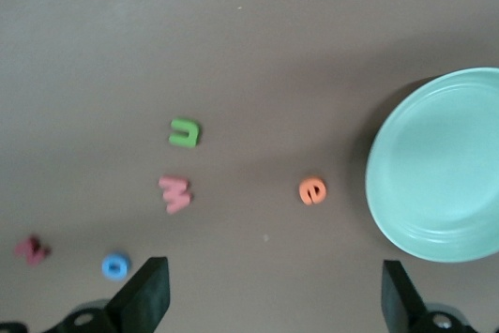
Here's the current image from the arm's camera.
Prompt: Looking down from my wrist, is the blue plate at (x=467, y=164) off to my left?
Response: no

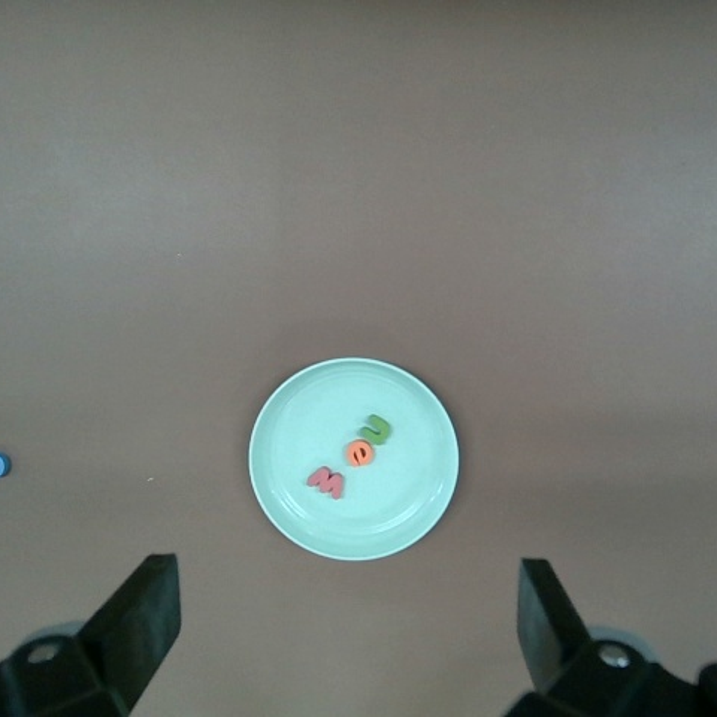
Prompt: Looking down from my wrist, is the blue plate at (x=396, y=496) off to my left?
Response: no

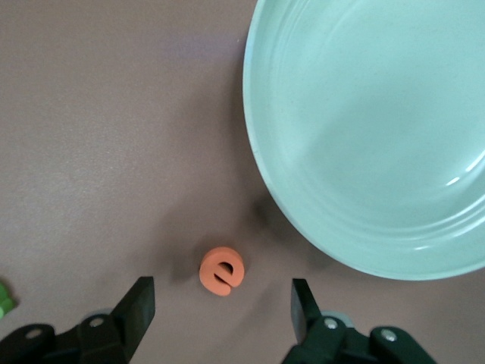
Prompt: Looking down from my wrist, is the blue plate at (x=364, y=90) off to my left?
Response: no

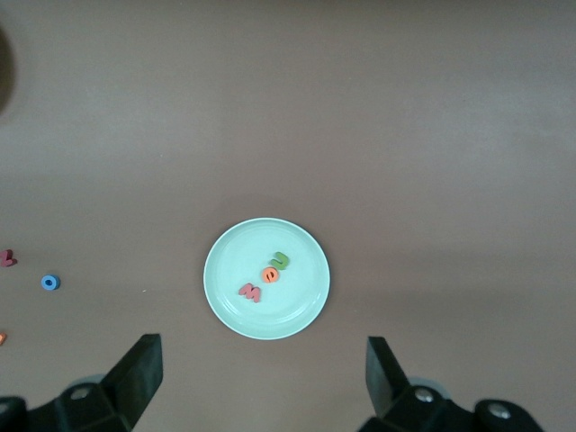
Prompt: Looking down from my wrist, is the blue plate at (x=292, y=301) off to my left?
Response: no

